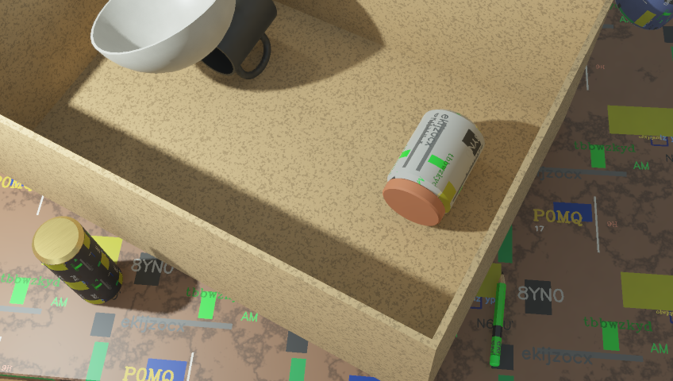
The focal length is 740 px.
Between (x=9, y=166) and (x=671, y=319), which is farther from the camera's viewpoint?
(x=9, y=166)

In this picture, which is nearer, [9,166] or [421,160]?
[421,160]

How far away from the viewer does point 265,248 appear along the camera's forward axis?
86.8 centimetres

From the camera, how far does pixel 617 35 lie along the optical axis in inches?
38.62

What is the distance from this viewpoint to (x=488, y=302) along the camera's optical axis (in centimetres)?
82.7

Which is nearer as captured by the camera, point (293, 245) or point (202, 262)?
point (202, 262)

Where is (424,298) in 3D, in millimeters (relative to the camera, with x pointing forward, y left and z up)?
(830, -98, -121)

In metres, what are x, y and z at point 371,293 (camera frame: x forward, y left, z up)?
(0.836, -0.039, -0.116)

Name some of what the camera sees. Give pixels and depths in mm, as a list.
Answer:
- can (77, 259): 746 mm
- bowl (155, 25): 920 mm
- jar (433, 167): 814 mm
- pencil (498, 322): 807 mm

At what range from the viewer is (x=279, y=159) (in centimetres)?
92.0

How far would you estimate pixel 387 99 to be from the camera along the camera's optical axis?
37.46 inches

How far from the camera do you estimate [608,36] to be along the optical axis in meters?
0.981

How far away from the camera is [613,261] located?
84.1 centimetres

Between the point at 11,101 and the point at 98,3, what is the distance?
17.4 centimetres

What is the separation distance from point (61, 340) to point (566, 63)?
649 mm

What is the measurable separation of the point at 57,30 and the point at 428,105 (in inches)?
18.66

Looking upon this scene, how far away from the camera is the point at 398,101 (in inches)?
37.38

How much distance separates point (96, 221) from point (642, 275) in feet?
2.071
